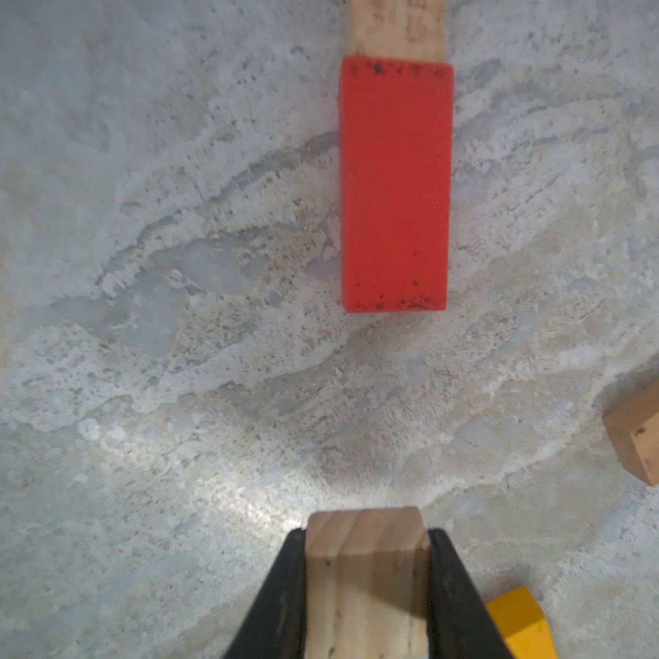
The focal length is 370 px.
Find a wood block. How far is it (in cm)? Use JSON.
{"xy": [396, 28], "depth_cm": 9.1}
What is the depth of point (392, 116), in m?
0.094
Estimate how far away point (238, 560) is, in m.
0.124
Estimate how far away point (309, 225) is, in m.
0.109
